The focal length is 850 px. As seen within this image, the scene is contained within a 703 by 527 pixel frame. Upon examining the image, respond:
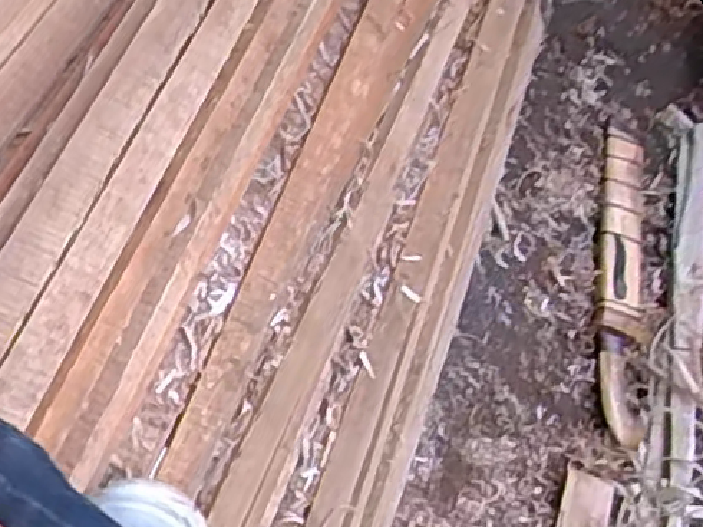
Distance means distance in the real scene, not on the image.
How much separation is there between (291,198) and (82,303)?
252 millimetres

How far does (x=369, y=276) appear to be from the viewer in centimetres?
77.4

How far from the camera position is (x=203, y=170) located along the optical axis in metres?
0.59

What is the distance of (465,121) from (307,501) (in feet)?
1.36

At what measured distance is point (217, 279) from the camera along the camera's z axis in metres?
0.67

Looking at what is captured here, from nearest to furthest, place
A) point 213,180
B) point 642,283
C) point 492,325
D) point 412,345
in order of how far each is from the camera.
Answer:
1. point 213,180
2. point 412,345
3. point 492,325
4. point 642,283

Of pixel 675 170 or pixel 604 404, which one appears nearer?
pixel 604 404

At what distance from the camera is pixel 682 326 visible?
1.06 m

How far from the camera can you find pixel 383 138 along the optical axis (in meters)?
0.79

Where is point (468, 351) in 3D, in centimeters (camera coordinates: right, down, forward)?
(13.1, 9.8, 95.8)

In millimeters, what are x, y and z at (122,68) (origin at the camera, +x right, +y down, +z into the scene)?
(-159, -135, 587)

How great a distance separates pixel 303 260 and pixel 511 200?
441mm

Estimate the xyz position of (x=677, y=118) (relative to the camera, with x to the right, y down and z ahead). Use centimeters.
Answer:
(48.1, -21.4, 126.7)

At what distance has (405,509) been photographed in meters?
0.87

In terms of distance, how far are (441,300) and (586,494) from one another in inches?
11.11

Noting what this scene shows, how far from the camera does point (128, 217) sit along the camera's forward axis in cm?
53.7

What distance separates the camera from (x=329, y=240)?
0.73 meters

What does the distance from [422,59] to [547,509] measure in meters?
0.51

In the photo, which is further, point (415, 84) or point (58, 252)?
point (415, 84)

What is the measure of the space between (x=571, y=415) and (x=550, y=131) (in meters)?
0.39

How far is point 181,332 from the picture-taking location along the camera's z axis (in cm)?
64.3

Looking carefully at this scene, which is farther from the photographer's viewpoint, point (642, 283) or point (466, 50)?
point (642, 283)

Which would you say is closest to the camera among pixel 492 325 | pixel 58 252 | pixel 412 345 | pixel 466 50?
pixel 58 252
